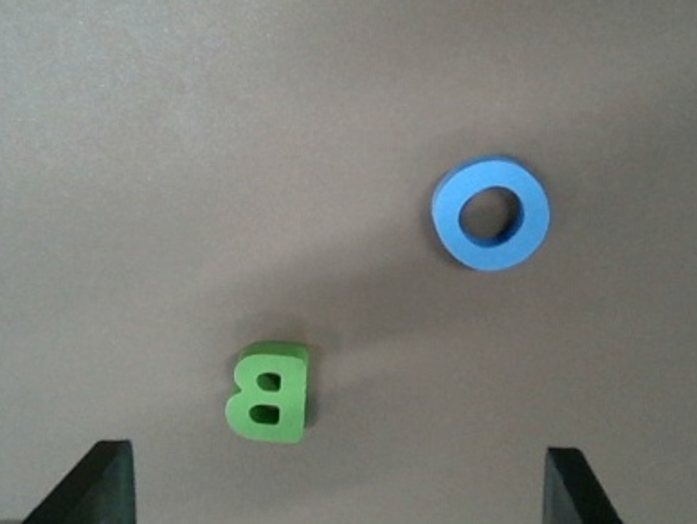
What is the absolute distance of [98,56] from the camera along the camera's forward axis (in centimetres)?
19.6

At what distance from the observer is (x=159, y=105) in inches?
7.87

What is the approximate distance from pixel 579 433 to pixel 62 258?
0.17m

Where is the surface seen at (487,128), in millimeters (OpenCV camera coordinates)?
(40, -38, 196)

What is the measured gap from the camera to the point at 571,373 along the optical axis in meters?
0.22

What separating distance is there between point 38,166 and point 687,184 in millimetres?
191

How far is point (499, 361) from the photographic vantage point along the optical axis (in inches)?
8.73

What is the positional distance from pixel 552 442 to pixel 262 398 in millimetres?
96

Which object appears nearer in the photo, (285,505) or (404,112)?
(404,112)

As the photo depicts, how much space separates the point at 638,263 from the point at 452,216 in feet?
0.20

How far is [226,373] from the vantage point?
23.0 cm

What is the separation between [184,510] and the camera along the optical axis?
0.818ft

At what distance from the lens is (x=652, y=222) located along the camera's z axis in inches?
7.98

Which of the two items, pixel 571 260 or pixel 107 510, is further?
pixel 571 260

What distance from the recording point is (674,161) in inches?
7.71

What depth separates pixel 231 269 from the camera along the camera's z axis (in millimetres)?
216

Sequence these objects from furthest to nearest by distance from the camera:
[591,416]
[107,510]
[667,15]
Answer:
[591,416] → [667,15] → [107,510]

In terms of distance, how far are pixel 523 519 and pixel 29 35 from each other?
218 millimetres

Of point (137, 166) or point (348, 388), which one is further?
point (348, 388)

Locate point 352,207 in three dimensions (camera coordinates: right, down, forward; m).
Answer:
(0.001, -0.016, 0.207)

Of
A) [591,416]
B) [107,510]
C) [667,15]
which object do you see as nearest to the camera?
[107,510]

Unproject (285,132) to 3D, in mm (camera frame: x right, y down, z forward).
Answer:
(-18, -37, 200)

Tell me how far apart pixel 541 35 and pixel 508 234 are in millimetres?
57
